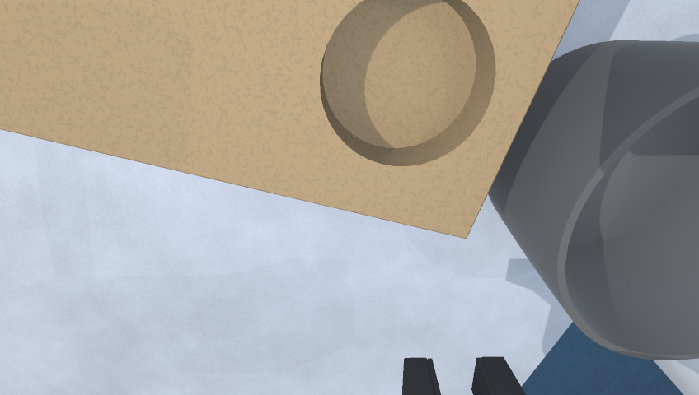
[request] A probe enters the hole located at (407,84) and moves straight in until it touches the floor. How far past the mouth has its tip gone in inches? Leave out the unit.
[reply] 0.6
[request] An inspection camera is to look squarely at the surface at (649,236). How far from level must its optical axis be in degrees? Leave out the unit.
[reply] 3
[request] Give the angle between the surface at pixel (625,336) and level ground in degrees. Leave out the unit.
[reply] 90
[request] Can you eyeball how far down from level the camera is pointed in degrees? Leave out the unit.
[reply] 64
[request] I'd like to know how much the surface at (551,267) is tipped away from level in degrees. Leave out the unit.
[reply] 90
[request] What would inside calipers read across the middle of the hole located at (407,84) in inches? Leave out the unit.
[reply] 1.6
